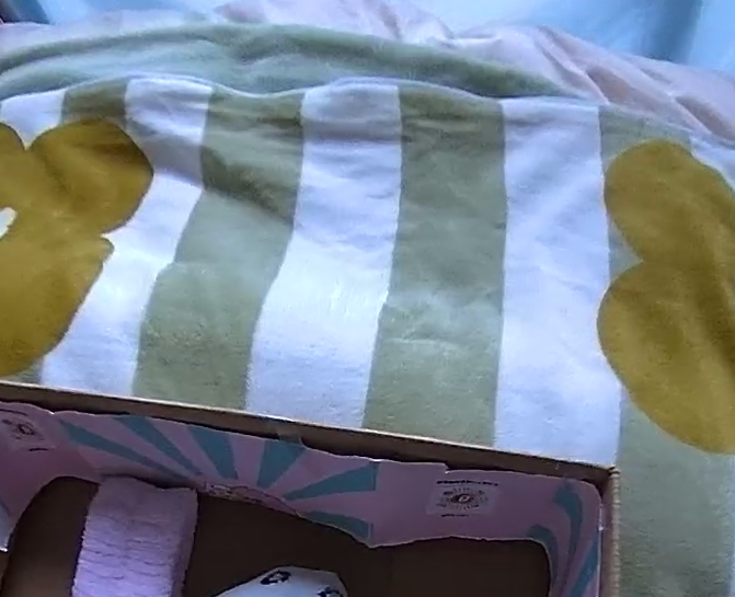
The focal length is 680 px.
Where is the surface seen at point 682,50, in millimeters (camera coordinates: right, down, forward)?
(438, -361, 818)

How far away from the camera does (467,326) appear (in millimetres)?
396

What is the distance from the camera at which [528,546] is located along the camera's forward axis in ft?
1.065

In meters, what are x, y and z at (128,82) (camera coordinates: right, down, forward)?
(-0.182, -0.182, 0.501)

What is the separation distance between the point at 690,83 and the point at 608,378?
350 millimetres

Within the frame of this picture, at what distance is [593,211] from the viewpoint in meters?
0.449

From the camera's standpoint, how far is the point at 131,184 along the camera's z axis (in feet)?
1.602

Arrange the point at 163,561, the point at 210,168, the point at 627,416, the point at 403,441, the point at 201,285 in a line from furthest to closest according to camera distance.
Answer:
1. the point at 210,168
2. the point at 201,285
3. the point at 627,416
4. the point at 163,561
5. the point at 403,441

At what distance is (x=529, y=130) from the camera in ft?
1.604

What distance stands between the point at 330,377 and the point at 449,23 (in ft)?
1.196

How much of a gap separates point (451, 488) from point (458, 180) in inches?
10.24

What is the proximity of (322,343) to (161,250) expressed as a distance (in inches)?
5.64

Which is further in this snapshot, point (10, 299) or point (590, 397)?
point (10, 299)

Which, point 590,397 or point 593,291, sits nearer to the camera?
point 590,397

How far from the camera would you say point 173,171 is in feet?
1.616

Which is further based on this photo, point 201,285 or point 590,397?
point 201,285

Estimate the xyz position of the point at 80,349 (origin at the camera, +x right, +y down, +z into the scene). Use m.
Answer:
(-0.175, 0.027, 0.387)

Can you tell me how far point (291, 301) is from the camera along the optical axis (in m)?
0.400

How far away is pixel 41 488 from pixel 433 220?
12.03 inches

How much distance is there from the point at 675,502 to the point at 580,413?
0.071m

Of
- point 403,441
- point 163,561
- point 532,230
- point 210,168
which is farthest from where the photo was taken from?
point 210,168

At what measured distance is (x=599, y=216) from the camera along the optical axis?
44.6 cm

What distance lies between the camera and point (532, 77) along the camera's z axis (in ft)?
1.680
